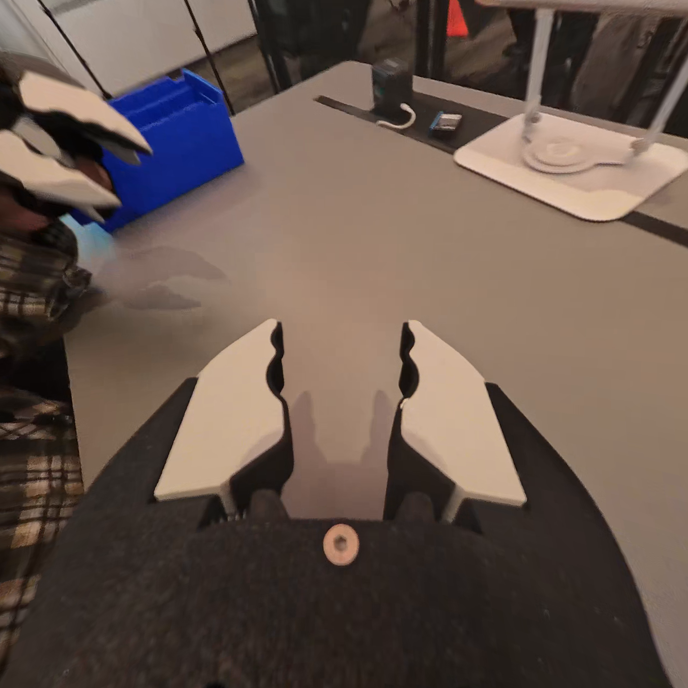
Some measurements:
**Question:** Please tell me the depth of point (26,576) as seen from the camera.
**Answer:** approx. 9.1 inches

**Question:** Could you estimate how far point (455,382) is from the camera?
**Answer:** approx. 3.6 inches

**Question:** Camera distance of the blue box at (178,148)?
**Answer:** approx. 17.8 inches

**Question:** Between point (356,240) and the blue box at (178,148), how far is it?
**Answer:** approx. 13.3 inches

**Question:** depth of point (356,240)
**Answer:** approx. 14.4 inches

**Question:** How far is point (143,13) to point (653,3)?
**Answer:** approx. 207.8 inches

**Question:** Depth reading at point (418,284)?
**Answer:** approx. 12.3 inches

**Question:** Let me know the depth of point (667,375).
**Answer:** approx. 8.8 inches

